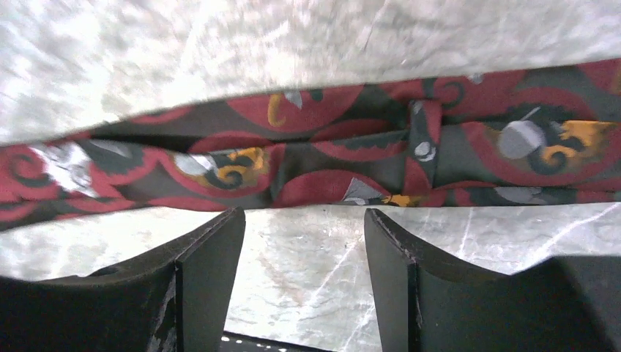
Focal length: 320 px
Prompt: In this image, is the overlapping fabric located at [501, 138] less than 5 centimeters from the tips of the fingers?
Response: No

